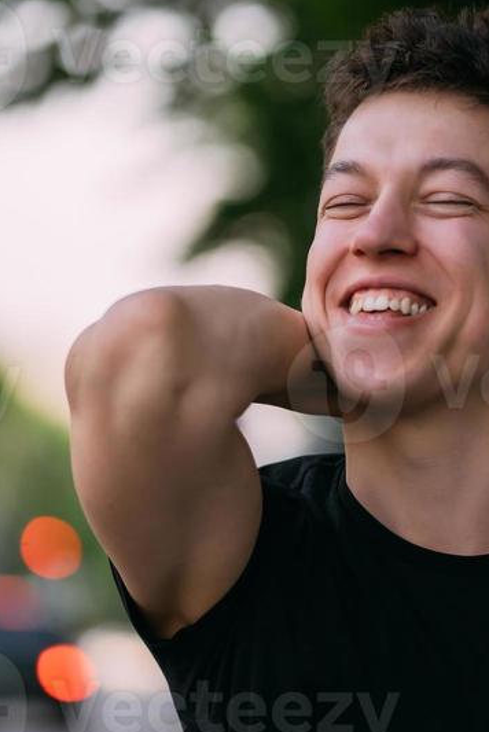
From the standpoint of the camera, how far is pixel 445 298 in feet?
7.60

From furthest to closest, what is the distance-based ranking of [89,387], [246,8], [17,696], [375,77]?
1. [17,696]
2. [246,8]
3. [375,77]
4. [89,387]

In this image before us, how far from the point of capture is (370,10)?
637cm

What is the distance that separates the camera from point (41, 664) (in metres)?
22.2

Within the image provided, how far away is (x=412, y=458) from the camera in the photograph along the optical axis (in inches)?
93.0

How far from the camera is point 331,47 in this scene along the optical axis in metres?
6.65

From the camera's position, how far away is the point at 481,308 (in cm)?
233

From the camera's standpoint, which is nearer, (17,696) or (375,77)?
(375,77)

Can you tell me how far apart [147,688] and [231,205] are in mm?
30457

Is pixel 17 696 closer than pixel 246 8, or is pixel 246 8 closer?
pixel 246 8

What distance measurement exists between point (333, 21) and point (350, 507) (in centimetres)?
444

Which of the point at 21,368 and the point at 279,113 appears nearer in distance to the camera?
the point at 21,368

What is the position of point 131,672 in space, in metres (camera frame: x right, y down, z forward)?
(-3.17, 8.58, 49.20)

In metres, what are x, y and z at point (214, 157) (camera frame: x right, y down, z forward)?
(-0.19, -1.32, 11.22)

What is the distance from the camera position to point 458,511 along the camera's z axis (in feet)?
7.70

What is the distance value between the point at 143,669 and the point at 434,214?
49.8m

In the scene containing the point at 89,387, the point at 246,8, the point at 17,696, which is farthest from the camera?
the point at 17,696

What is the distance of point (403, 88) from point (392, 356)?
0.39 m

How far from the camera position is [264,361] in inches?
87.0

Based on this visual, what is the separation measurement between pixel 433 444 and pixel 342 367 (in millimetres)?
180

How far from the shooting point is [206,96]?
31.3ft

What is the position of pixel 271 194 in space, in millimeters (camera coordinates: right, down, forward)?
(143, -917, 9454)

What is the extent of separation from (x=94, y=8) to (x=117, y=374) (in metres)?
5.00
